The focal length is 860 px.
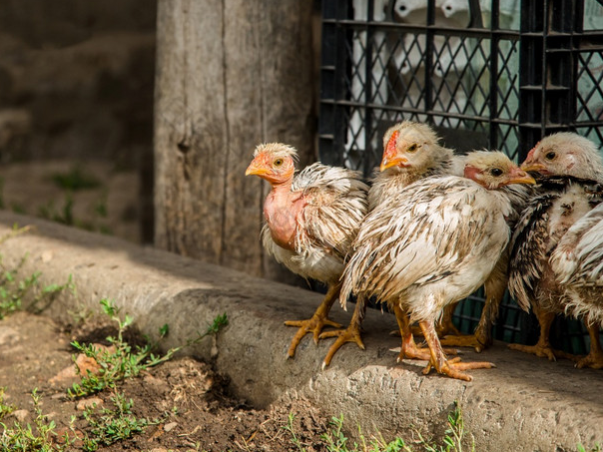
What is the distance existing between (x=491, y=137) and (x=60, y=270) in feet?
8.36

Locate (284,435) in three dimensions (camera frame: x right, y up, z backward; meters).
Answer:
(-0.07, -0.85, -3.50)

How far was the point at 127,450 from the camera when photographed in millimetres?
3556

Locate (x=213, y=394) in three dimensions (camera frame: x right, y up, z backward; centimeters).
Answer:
(-40, -77, -392)

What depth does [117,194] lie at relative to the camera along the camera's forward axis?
837cm

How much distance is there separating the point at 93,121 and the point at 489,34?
5.71 meters

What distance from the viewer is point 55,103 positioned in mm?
8551

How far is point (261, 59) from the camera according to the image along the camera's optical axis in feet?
15.6

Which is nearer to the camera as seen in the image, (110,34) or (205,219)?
(205,219)

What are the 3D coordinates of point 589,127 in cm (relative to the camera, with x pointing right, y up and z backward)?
(121, 42, -365)

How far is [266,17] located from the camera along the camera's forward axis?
469 cm

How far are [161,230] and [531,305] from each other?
98.7 inches

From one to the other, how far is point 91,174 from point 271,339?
5.41m

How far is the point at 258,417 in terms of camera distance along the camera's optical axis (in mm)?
3660

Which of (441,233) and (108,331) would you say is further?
(108,331)

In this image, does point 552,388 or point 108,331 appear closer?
point 552,388

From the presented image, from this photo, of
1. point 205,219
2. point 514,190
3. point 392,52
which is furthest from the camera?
point 205,219

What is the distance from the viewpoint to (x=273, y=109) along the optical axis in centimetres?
481

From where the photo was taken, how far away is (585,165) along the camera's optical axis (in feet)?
11.0

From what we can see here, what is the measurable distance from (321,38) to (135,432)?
223cm

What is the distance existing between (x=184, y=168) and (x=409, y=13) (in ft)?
5.21

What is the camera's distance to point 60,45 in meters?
8.34

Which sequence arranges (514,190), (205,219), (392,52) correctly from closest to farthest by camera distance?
(514,190) → (392,52) → (205,219)
